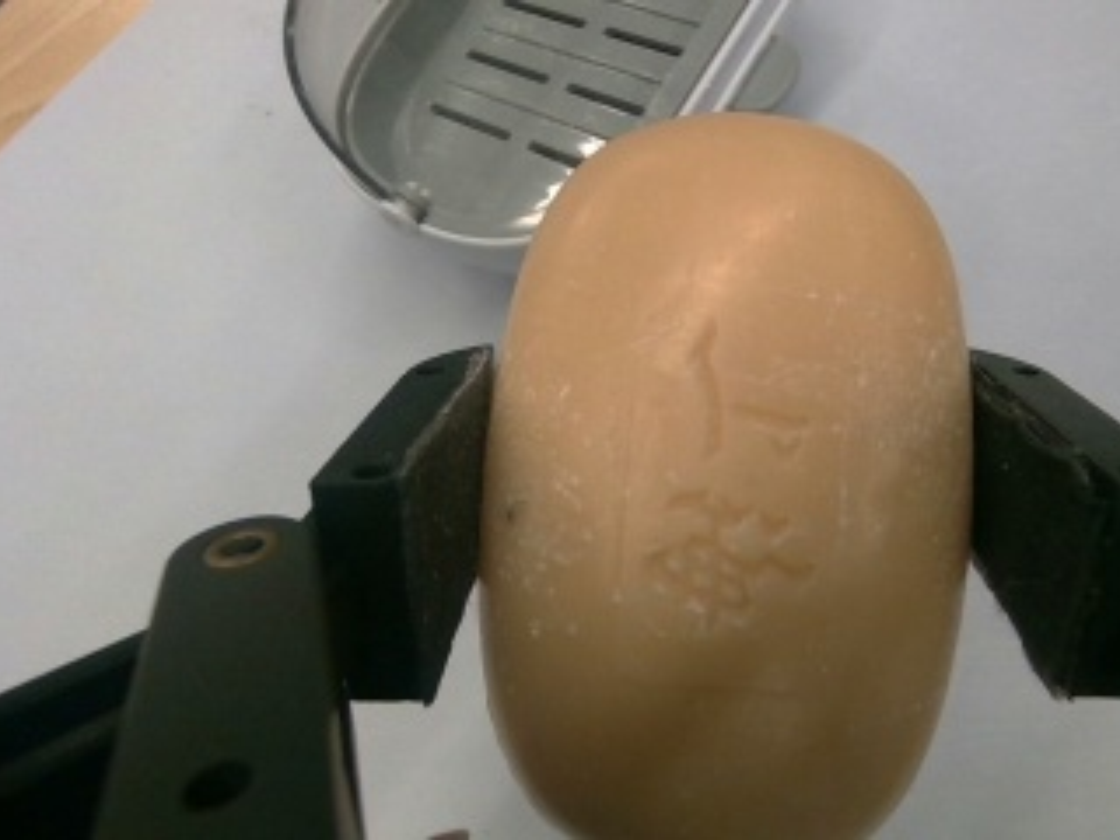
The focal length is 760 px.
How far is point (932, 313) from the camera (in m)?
0.083
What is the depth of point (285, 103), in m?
0.216
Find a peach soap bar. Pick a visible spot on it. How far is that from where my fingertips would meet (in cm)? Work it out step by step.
Where the fingertips would meet: pixel (705, 387), depth ≈ 10.8 cm
Peach soap bar: pixel (726, 516), depth ≈ 7.4 cm
Ahead = object depth - fingertip depth = 7.4 - 10.8 = -3.4 cm
Right of the fingertips ≈ 0.1 cm
Down from the fingertips ≈ 1.4 cm
Straight-line distance = √(ahead² + right² + down²) = √((-3.4)² + 0.1² + 1.4²) = 3.7 cm
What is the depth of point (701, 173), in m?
0.085
